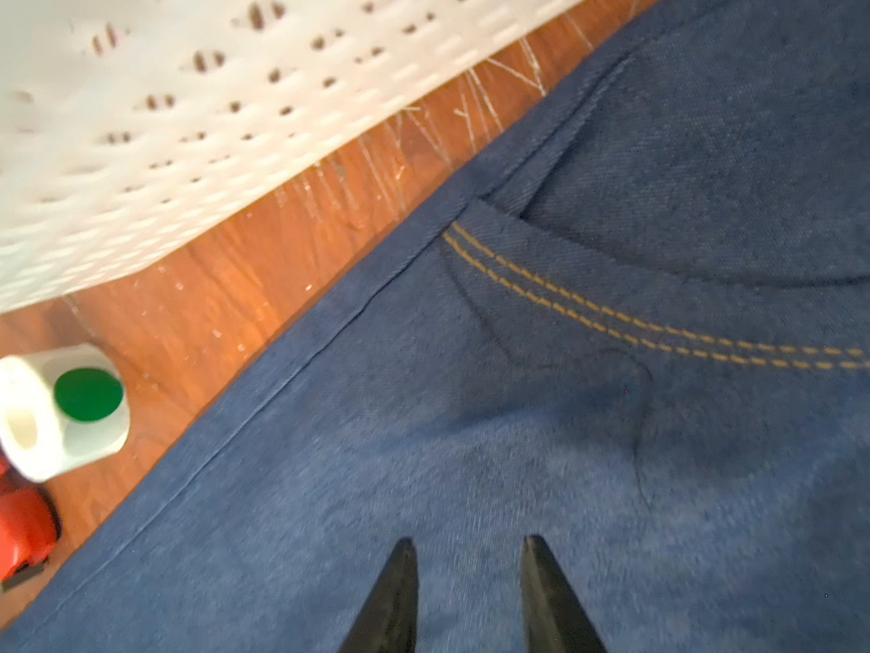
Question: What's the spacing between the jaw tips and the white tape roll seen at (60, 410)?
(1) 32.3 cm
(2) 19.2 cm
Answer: (2) 19.2 cm

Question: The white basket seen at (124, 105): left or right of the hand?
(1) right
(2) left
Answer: (2) left

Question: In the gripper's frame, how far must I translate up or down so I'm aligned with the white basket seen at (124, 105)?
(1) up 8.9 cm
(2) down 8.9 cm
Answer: (1) up 8.9 cm

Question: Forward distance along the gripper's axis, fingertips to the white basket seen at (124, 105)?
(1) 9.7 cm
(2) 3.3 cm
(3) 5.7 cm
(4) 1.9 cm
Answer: (4) 1.9 cm

